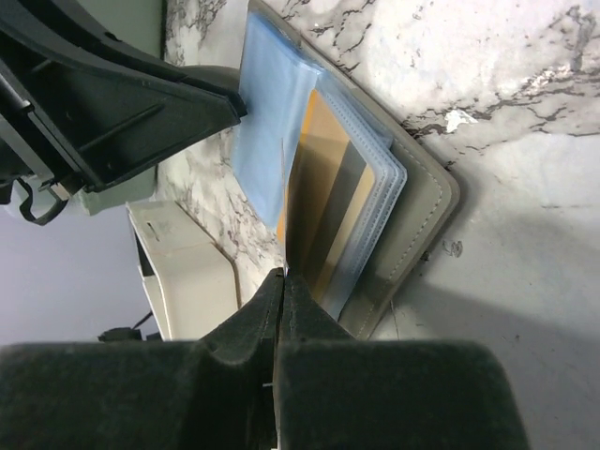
1. Tell me how much more distant the spot at (36, 292) is than the spot at (532, 248).
0.660 meters.
2. Is the spot at (402, 324) nearer to the point the photo was taken from than the spot at (526, 262)?
no
3. What is the depth value of the spot at (182, 156)?
Close to 0.414 meters.
4. Of the two, the spot at (18, 36) and the spot at (225, 26), which one is farther back?
The farther one is the spot at (225, 26).
